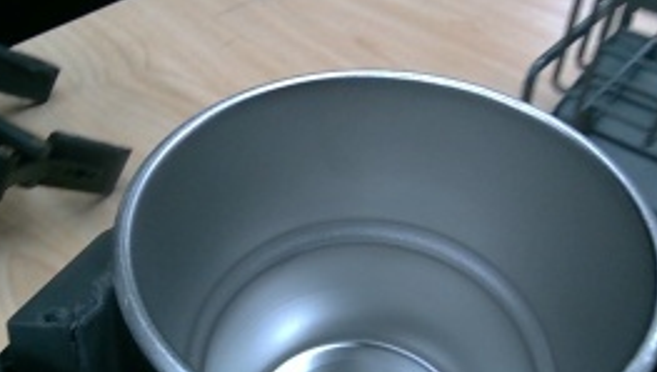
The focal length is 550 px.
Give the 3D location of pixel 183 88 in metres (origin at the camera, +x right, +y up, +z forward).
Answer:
(-0.083, 0.056, 0.314)

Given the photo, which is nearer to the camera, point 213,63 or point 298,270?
point 298,270

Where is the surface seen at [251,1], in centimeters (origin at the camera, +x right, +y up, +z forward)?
(-5.3, 12.7, 38.0)

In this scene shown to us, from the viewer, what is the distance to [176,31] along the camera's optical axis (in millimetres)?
359

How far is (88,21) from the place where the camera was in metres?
0.376

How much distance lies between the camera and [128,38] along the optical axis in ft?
1.170

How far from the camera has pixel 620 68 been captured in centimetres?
24.0

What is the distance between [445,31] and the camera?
341 millimetres

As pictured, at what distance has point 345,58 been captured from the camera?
325mm

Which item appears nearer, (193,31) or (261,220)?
(261,220)

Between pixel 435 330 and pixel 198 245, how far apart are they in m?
0.060

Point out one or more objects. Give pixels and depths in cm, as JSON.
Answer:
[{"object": "shiny steel cup", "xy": [388, 288], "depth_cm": 12.5}]

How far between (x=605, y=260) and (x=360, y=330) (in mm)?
64

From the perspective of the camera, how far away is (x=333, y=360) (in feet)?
0.423

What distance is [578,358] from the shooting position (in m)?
0.085

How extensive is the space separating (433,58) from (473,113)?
233mm

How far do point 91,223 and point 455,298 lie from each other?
18.8 centimetres

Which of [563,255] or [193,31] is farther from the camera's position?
[193,31]
